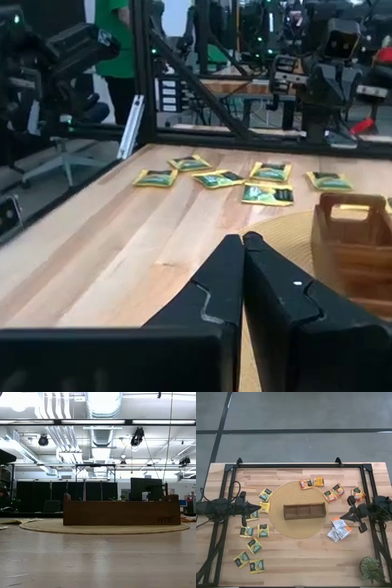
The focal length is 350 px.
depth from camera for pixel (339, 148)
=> 27.6 inches
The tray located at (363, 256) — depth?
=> 12.7 inches
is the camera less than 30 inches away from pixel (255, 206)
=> Yes
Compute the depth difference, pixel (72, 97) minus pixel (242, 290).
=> 28.0 inches
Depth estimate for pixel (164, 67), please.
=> 31.4 inches
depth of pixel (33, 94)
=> 28.0 inches
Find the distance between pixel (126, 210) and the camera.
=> 20.2 inches
